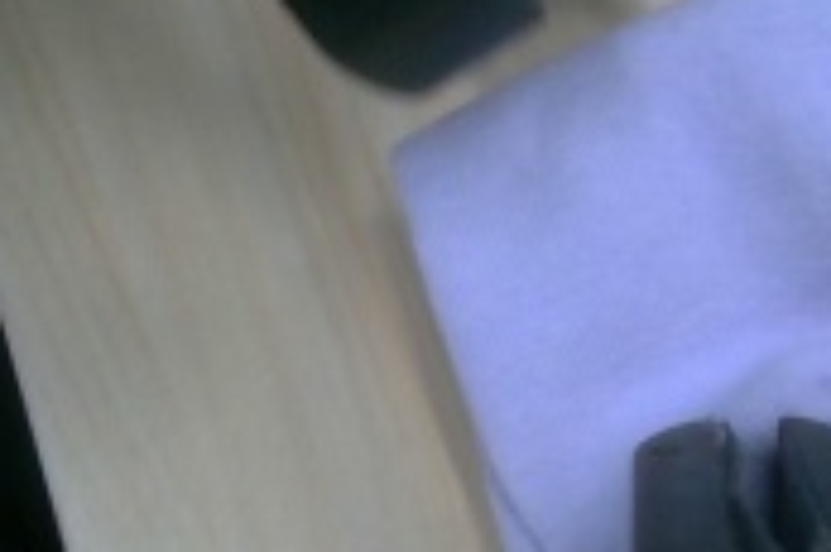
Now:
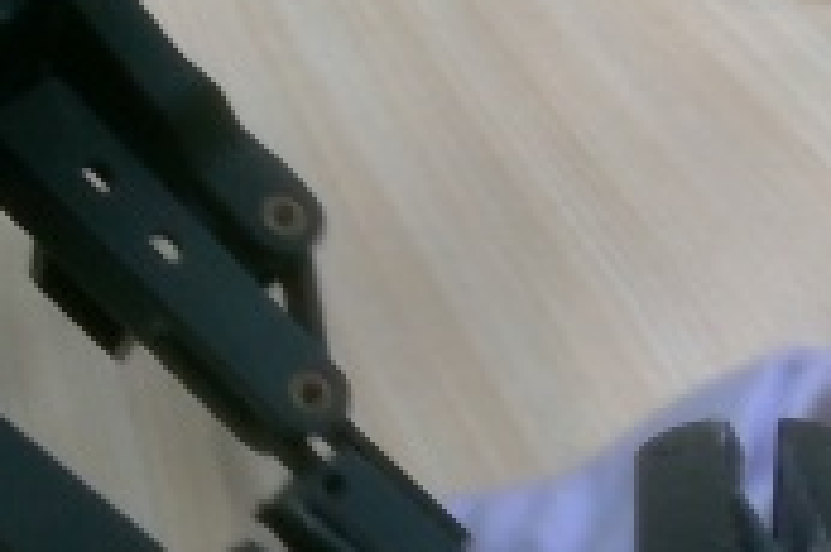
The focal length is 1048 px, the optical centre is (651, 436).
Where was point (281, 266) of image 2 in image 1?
moved
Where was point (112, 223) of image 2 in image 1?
moved
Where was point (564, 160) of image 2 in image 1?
out of view
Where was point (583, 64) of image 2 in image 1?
out of view
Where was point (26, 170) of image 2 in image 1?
moved
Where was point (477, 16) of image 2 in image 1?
out of view
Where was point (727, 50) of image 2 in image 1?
out of view
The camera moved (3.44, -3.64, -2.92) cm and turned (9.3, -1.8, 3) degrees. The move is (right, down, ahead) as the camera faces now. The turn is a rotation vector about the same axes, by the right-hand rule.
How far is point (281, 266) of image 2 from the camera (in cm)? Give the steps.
Same point in image 1: it moved, so can't triangulate
Estimated depth ≈ 13.6 cm
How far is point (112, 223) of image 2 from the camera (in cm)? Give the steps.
Same point in image 1: it moved, so can't triangulate
Estimated depth ≈ 12.2 cm
